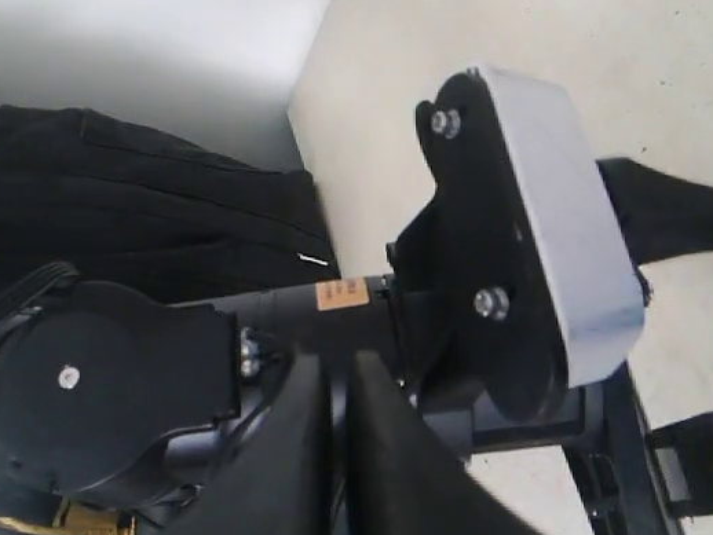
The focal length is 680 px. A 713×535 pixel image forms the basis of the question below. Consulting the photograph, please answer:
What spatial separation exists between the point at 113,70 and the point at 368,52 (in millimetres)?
324

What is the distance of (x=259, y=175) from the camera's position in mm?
608

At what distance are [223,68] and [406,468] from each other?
78.2 centimetres

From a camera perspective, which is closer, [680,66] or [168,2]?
[680,66]

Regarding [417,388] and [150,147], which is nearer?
[417,388]

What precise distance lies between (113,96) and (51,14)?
0.116 m

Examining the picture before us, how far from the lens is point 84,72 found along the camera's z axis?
768 mm

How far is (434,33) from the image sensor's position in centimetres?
53.5

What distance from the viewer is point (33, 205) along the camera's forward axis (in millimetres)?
499

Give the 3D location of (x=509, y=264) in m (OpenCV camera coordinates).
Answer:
(0.032, -0.001, 0.145)

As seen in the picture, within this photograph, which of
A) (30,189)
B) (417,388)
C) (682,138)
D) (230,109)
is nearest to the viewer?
(417,388)

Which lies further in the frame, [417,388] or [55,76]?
[55,76]

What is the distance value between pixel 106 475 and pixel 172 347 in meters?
0.036

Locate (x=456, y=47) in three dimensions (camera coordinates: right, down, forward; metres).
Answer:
(0.074, -0.164, 0.500)

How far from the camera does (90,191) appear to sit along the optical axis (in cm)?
51.3

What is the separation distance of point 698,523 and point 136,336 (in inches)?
9.01

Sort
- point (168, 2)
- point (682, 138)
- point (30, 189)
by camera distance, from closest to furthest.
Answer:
1. point (682, 138)
2. point (30, 189)
3. point (168, 2)

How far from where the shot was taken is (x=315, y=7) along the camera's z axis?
77.2cm

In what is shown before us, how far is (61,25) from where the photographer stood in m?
0.722

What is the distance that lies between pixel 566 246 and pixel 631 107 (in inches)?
9.40

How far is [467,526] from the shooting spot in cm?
7.1

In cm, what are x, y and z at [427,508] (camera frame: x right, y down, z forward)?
(0.7, 2.5, 7.4)

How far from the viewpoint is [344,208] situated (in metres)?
0.628
